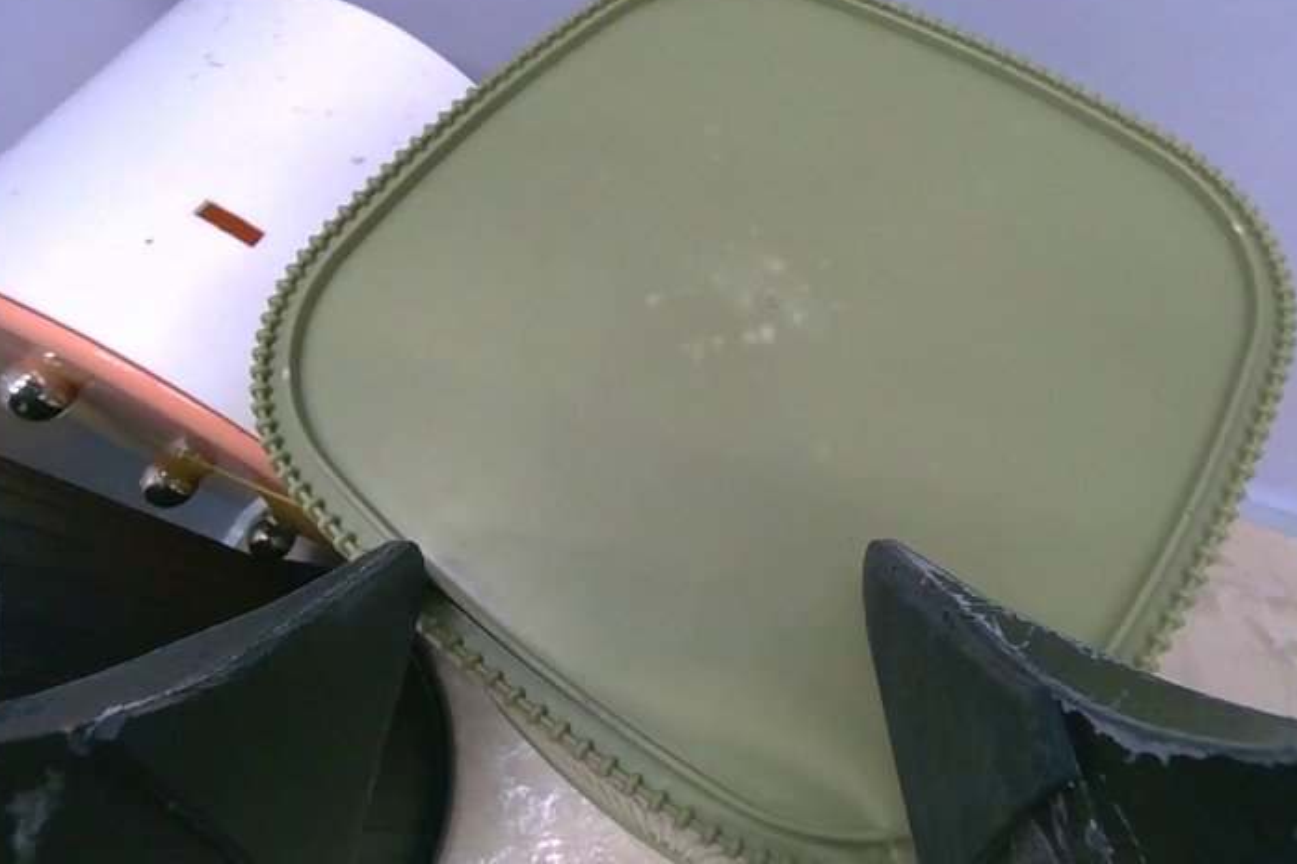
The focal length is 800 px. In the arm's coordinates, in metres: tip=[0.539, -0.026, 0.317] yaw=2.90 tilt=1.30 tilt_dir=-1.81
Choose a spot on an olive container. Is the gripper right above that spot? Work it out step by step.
Olive container: at (781, 344)
Spot straight below the gripper: (646, 558)
Gap right in the picture ≈ 0.028 m
Gap up in the picture ≈ 0.048 m
Picture right, in the arm's axes = (cos(yaw), sin(yaw)) = (cos(2.90), sin(2.90)) = (-0.971, 0.239)
Picture up, in the arm's axes = (-sin(yaw), cos(yaw)) = (-0.239, -0.971)
Move = gap right × picture right + gap up × picture up = 0.028 × (-0.971, 0.239) + 0.048 × (-0.239, -0.971) = (-0.039, -0.040) m
Goal = tip + move = (0.539, -0.026) + (-0.039, -0.040) = (0.500, -0.066) m
Length of the move = √((-0.039)² + (-0.040)²) = 0.056 m
Lined up (within 0.02 m)? 0.056 ≥ 0.02, so no
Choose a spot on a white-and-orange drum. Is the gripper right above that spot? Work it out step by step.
White-and-orange drum: at (168, 179)
Spot straight below the gripper: (646, 558)
Gap right in the picture ≈ -0.162 m
Gap up in the picture ≈ 0.144 m
Picture right, in the arm's axes = (cos(yaw), sin(yaw)) = (cos(2.90), sin(2.90)) = (-0.971, 0.239)
Picture up, in the arm's axes = (-sin(yaw), cos(yaw)) = (-0.239, -0.971)
Move = gap right × picture right + gap up × picture up = -0.162 × (-0.971, 0.239) + 0.144 × (-0.239, -0.971) = (0.123, -0.179) m
Goal = tip + move = (0.539, -0.026) + (0.123, -0.179) = (0.662, -0.205) m
Length of the move = √(0.123² + (-0.179)²) = 0.217 m
Lined up (within 0.02 m)? 0.217 ≥ 0.02, so no
